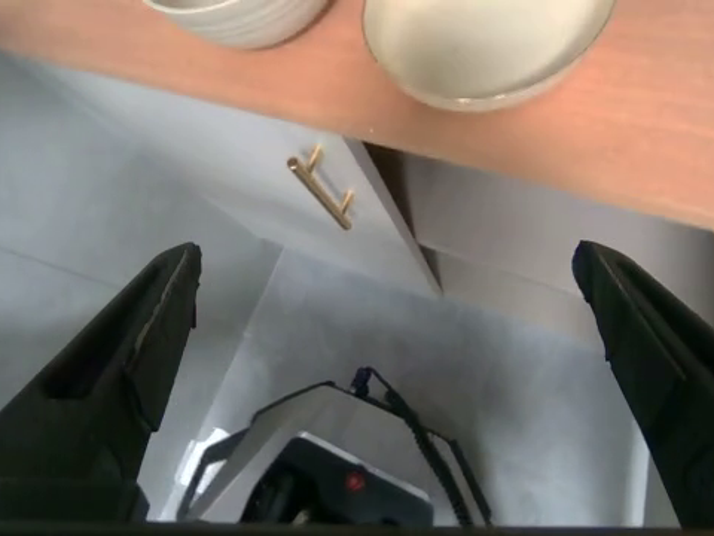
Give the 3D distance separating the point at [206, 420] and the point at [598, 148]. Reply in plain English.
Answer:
The distance of the point at [206, 420] from the point at [598, 148] is about 1.094 m.
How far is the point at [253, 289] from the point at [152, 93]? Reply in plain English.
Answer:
Measured in 3D, the distance from the point at [253, 289] to the point at [152, 93] is 0.716 m.
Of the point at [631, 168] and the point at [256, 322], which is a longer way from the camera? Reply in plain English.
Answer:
Comparing the point at [631, 168] with the point at [256, 322], the object at greater depth is the point at [256, 322].
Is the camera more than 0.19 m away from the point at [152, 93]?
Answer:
Yes.
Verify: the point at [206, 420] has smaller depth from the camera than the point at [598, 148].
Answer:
No.
